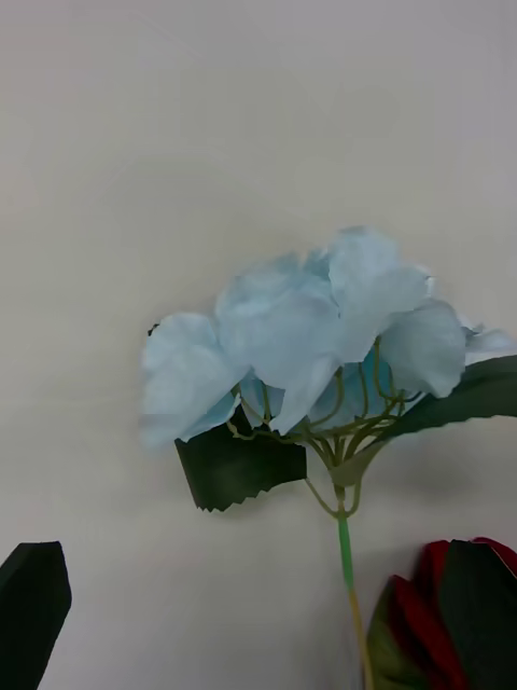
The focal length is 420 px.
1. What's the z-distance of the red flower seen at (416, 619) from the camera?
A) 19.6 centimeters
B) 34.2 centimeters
A
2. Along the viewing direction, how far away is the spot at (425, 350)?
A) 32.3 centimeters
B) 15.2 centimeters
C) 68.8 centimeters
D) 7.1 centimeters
B
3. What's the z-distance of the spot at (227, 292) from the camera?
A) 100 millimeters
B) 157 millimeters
B
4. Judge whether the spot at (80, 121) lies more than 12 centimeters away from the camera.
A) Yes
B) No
A
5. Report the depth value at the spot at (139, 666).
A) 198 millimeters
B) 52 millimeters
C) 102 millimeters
A
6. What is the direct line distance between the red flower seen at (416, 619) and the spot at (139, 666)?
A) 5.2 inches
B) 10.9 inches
A
